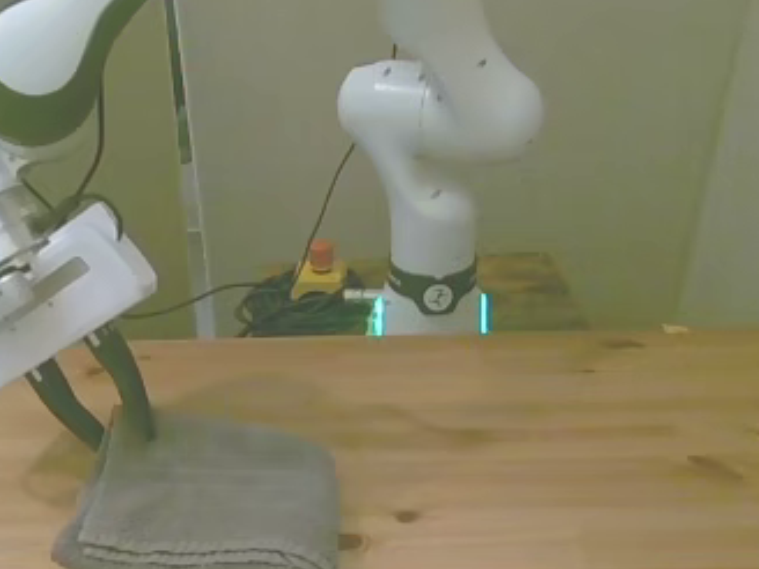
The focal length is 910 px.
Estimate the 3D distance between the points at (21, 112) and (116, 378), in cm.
21.6
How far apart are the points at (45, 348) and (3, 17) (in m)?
0.248
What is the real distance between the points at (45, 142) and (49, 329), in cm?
15.3
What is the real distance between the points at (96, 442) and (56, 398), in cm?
4.9
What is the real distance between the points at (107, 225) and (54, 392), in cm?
15.2
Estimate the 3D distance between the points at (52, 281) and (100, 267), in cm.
4.7
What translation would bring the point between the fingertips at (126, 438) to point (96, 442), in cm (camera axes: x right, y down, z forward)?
-2.6, 0.4, 0.2
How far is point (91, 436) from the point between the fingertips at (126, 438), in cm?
2.9
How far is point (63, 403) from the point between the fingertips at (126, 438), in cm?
5.9
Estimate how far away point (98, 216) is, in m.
0.695
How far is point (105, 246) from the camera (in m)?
0.687
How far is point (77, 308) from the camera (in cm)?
71.4
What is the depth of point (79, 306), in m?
0.712
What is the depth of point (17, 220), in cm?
70.0
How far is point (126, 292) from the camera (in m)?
0.696
